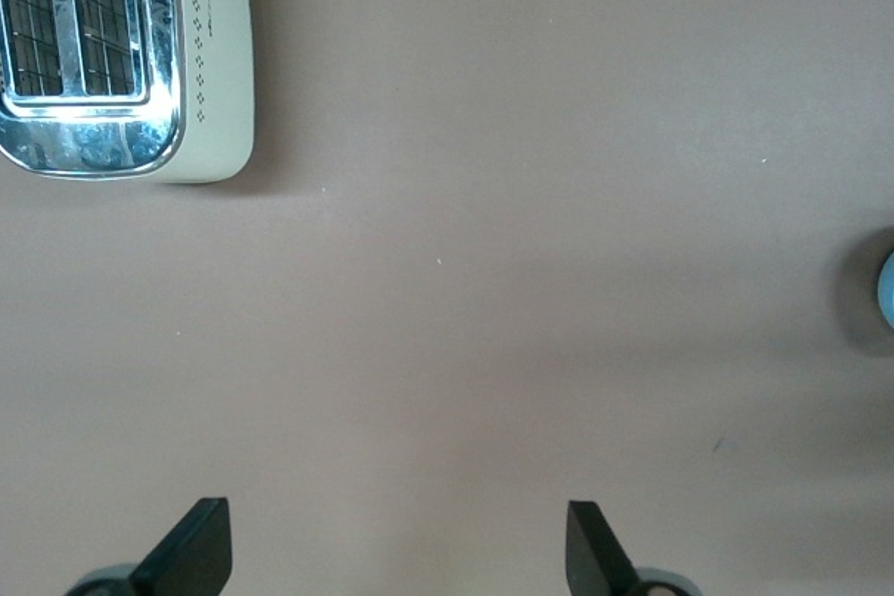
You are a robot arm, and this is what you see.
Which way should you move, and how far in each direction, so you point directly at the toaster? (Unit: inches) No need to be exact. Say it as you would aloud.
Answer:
Left: nine inches, up: nine inches.
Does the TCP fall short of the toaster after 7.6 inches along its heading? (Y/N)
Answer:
Y.
